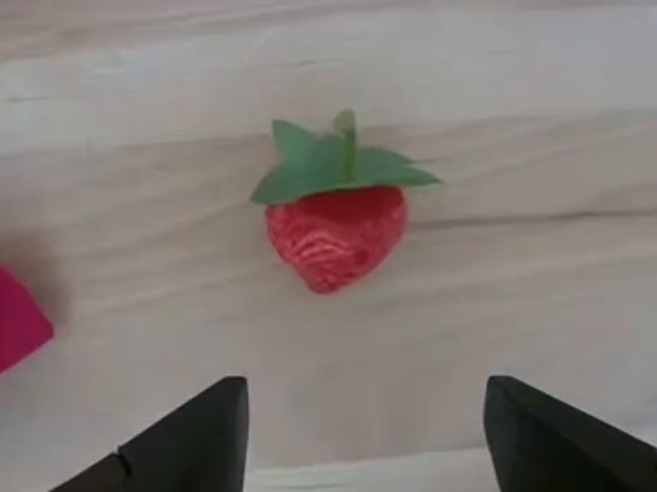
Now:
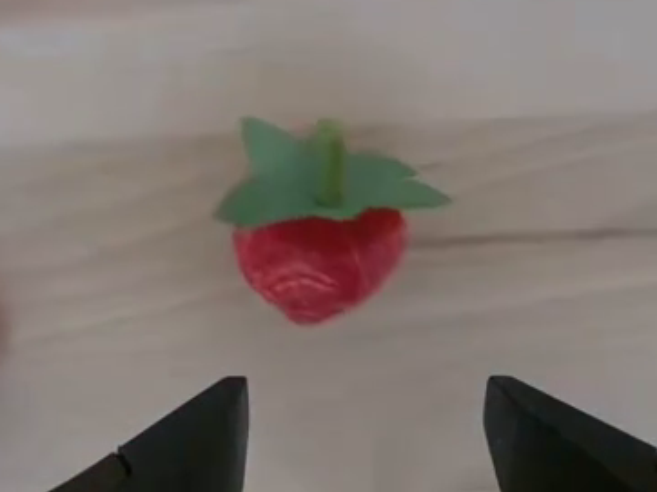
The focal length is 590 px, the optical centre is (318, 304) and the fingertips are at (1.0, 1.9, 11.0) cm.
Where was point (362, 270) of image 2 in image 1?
[373, 237]
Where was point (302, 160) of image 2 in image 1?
[322, 150]
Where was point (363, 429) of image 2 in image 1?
[372, 390]
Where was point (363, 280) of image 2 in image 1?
[374, 246]
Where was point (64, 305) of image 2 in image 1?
[123, 281]
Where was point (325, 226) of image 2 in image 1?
[343, 197]
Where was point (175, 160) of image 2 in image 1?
[219, 156]
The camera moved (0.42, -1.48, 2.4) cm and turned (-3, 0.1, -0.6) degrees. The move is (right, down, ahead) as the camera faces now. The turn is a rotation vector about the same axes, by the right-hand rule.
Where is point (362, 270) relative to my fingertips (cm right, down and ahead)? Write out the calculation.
Match in image 1: (373, 237)
Lens distortion: small
With the camera's turn undone = (373, 237) rotated by (3, -0.1, 0.6) degrees = (373, 206)
Disparity in y = 206 - 270 = -64 px
Pixels from centre = 206 - 304 = -98 px
Depth = (focal length * move down - pixels from centre * move ahead) / disparity = (590 * (-1.48) - (-98) * 2.4) / (-64) = (-873.2 - (-235.2)) / (-64) = -638 / (-64) = 10.0 cm
Right of the camera = (x - centre x) * depth / focal length = (362 - 318) * 10.0 / 590 = 0.7 cm
Down from the camera = (y - centre y) * depth / focal length = (270 - 304) * 10.0 / 590 = -0.6 cm
From the fingertips = (right, down, depth) - fingertips = (0.7, -0.6, 10.0) - (1.0, 1.9, 11.0) = (-0.3, -2.5, -1.0) cm
Between the fingers? no
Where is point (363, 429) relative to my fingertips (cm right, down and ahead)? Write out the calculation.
Match in image 1: (372, 390)
Lens distortion: small
With the camera's turn undone = (372, 390) rotated by (3, -0.1, 0.6) degrees = (370, 359)
Disparity in y = 359 - 429 = -70 px
Pixels from centre = 359 - 304 = 55 px
Depth = (focal length * move down - pixels from centre * move ahead) / disparity = (590 * (-1.48) - 55 * 2.4) / (-70) = (-873.2 - 132) / (-70) = -1005.2 / (-70) = 14.4 cm
Right of the camera = (x - centre x) * depth / focal length = (363 - 318) * 14.4 / 590 = 1.1 cm
Down from the camera = (y - centre y) * depth / focal length = (429 - 304) * 14.4 / 590 = 3.1 cm
From the fingertips = (right, down, depth) - fingertips = (1.1, 3.1, 14.4) - (1.0, 1.9, 11.0) = (0.1, 1.2, 3.4) cm
Between the fingers? no
